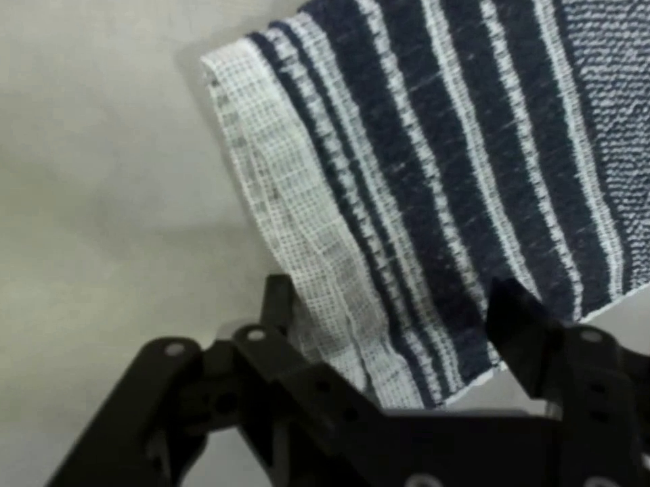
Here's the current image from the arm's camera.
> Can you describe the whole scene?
A woven cloth with dark navy and white stripes and a pale hemmed end lies on a plain, light-coloured surface. The black jaws of a gripper reach in from the bottom of the view, overlapping the lower part of the cloth.
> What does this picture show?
A dark blue and white striped cloth lies on a pale surface, with black gripper fingers in front of it.
> Distance of the surface at <383, 257> from the lens?
6.3 inches
> If I'm looking through this camera, how far away is the terry towel @ <411, 155>?
6.2 inches
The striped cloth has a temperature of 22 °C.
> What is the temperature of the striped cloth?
22 °C
